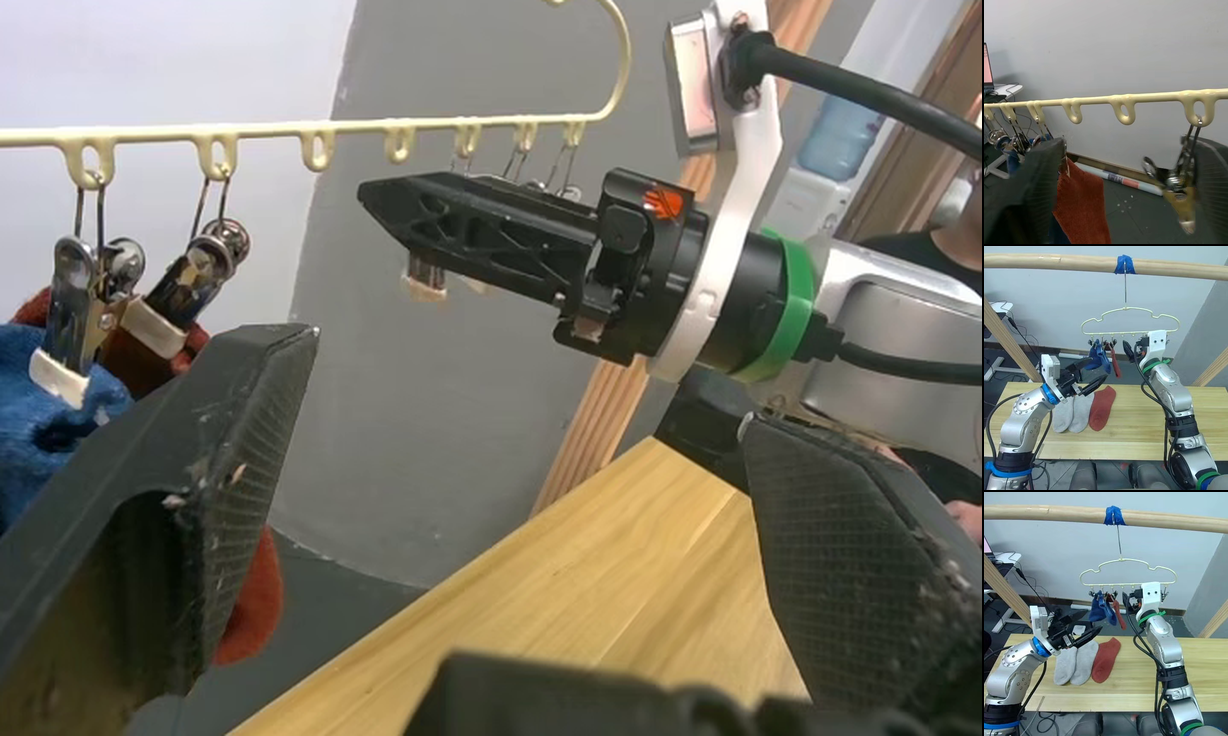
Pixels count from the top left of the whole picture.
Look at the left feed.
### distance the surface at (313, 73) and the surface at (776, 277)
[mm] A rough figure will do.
about 742 mm

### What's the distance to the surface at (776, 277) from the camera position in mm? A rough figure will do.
about 194 mm

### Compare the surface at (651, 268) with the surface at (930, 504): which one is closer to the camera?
the surface at (930, 504)

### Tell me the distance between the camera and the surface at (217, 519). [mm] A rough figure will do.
about 63 mm

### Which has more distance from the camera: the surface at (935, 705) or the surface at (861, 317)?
the surface at (861, 317)

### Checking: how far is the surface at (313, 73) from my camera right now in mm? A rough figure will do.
about 793 mm

